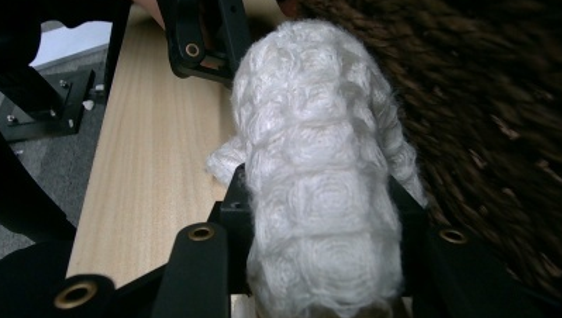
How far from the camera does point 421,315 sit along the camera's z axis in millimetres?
69

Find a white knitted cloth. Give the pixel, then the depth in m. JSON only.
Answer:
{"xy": [319, 204], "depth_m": 0.062}

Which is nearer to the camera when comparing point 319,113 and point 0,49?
point 319,113

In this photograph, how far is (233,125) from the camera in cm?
16.9

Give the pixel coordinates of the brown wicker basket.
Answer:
[489, 120]

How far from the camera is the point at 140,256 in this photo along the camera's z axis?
13.3cm

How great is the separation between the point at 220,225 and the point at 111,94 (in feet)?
0.512

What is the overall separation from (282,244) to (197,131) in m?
0.120

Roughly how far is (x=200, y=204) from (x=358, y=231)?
101mm

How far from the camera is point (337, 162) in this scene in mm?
65

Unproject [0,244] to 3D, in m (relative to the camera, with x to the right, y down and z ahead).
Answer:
(-0.756, 0.230, 0.812)

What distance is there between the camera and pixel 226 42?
0.407 feet

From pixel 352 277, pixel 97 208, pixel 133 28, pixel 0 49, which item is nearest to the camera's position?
pixel 352 277

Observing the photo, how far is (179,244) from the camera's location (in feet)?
0.214

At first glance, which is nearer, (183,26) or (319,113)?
(319,113)

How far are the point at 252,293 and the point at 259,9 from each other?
8.35 inches

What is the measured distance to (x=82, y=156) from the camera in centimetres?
95.4

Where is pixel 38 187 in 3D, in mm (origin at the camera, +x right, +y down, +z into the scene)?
(-240, 29, 299)

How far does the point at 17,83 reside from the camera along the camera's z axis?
939 millimetres
